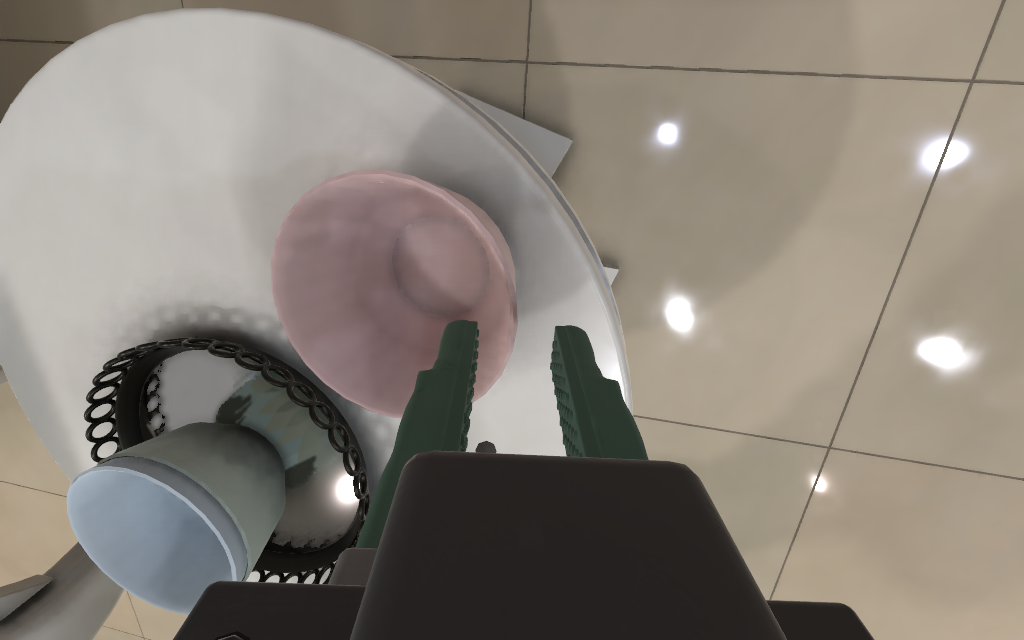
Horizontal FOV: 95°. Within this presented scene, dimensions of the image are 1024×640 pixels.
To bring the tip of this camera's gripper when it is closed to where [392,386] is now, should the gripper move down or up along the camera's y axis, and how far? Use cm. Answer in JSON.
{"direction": "down", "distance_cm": 2.4}

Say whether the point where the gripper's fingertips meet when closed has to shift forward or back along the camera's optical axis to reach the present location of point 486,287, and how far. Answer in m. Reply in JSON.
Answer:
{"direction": "forward", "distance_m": 0.083}

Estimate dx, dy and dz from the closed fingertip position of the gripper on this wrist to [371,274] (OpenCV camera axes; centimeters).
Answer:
(-7.6, -3.3, 8.3)

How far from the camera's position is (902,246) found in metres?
0.595

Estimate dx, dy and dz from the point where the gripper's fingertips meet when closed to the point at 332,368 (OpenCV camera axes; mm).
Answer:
(-86, 14, 54)

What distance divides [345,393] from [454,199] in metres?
0.106

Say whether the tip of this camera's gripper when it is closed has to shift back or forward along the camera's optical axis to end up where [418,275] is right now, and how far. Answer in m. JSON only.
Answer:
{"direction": "forward", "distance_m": 0.089}

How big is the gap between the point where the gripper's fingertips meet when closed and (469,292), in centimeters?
9.3

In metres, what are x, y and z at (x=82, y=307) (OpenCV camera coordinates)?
(-0.293, -0.009, 0.322)

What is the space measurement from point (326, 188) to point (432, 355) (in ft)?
0.333

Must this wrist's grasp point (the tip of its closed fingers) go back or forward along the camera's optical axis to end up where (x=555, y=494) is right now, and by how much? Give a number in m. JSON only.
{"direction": "back", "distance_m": 0.124}

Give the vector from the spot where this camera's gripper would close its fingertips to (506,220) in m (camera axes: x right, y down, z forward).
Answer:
(-0.004, -0.059, 0.071)

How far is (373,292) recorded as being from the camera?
0.833 ft

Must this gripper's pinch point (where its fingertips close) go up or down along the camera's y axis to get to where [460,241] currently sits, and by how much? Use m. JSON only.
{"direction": "up", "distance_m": 0.050}

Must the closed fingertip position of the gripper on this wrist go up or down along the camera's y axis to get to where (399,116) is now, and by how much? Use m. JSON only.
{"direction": "up", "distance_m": 0.109}

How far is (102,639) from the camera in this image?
1.401 meters

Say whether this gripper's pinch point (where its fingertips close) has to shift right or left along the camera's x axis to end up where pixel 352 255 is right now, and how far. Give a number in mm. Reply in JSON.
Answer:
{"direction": "left", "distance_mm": 83}

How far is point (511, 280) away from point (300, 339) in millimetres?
106

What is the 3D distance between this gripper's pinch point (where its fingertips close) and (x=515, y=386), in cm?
11.0

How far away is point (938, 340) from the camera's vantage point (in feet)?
2.054
